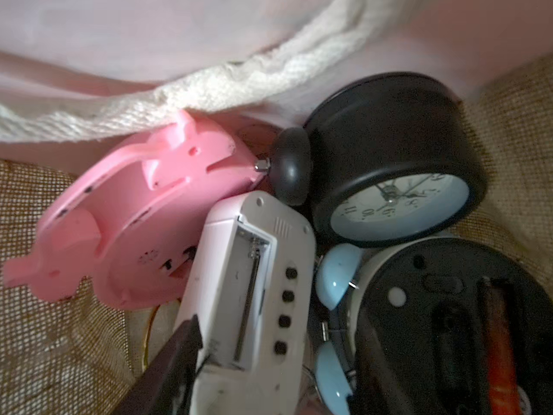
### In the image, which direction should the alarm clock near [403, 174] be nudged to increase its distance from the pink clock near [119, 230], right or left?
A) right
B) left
A

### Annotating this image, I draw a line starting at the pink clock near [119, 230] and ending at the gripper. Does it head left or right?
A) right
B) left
A

